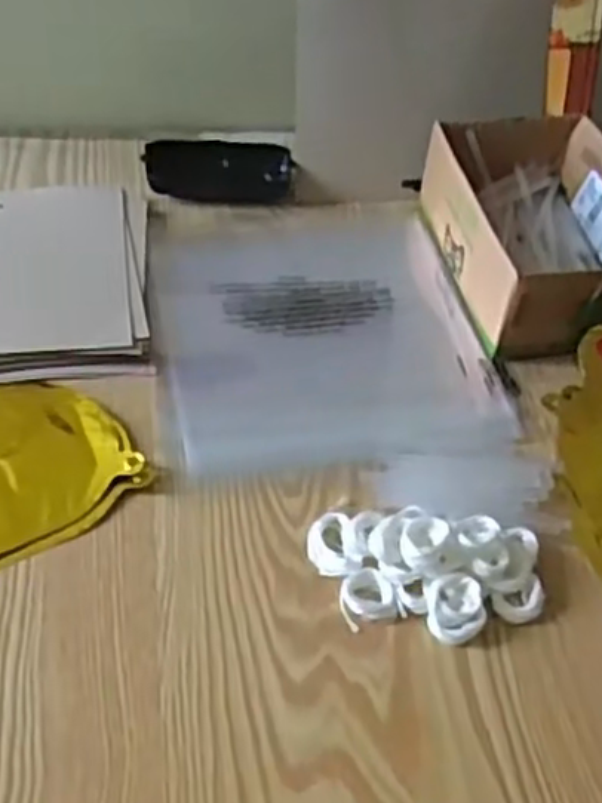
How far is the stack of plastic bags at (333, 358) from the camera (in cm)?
64.6
